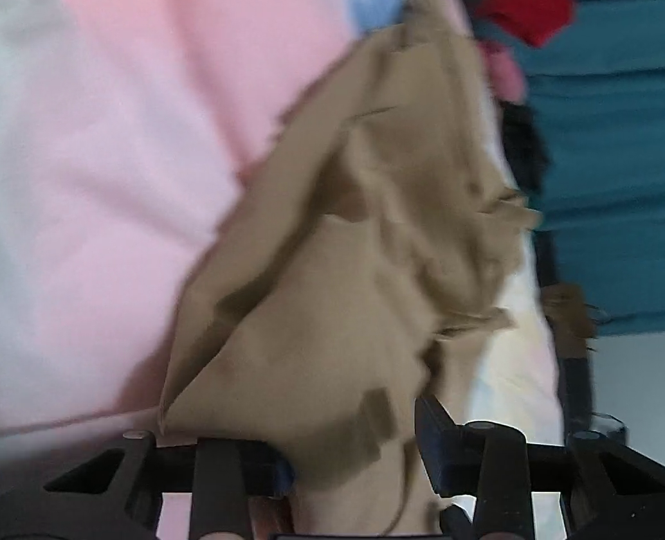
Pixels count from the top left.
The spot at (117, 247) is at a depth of thirteen centimetres.
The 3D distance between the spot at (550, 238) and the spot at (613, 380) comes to seventy-three centimetres.
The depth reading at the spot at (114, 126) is thirteen centimetres.
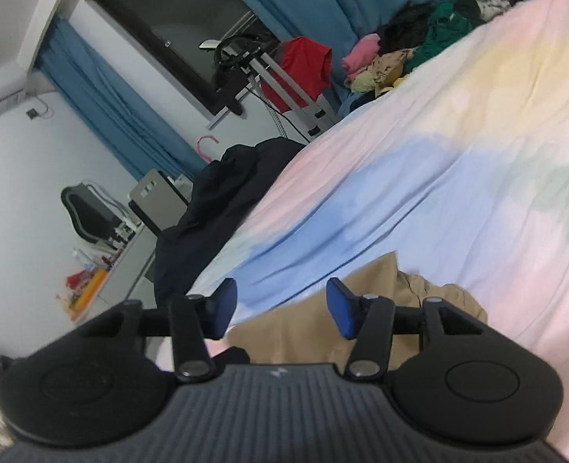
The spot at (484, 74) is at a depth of thirty-three centimetres.
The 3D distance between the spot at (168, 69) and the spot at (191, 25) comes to thirty-three centimetres.
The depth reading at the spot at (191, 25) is one hundred forty-two centimetres.
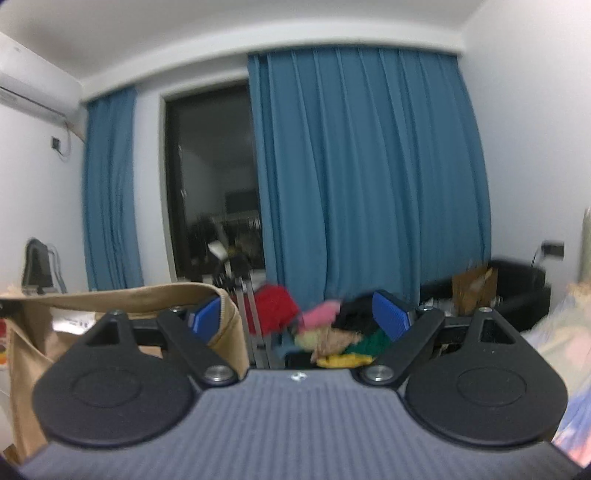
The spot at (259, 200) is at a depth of one hundred eighty-five centimetres.
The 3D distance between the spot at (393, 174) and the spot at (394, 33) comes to one hundred twelve centimetres.
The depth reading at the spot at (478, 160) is one hundred sixty-eight centimetres.
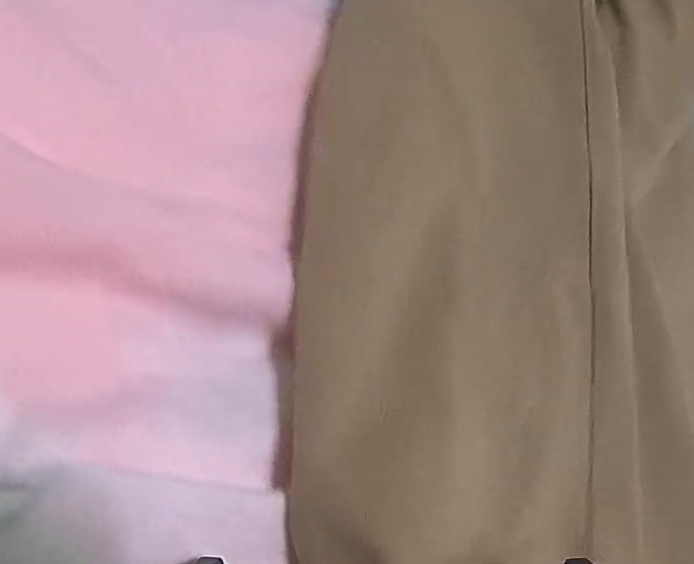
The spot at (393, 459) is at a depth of nineteen centimetres.
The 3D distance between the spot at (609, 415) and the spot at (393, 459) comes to eight centimetres.
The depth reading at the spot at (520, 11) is thirty centimetres.
